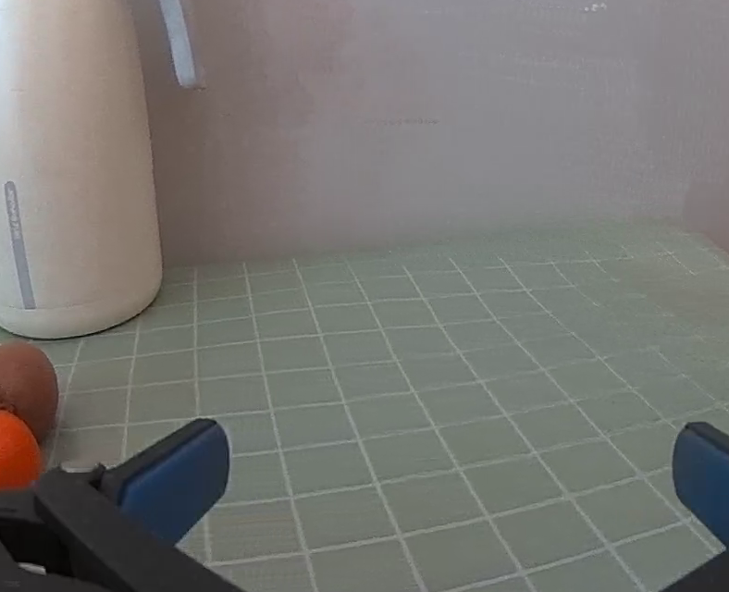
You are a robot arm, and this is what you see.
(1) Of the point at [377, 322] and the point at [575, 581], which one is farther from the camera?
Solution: Probably the point at [377, 322].
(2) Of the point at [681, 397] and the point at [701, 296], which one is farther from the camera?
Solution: Probably the point at [701, 296].
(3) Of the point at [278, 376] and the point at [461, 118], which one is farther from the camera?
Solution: Probably the point at [461, 118].
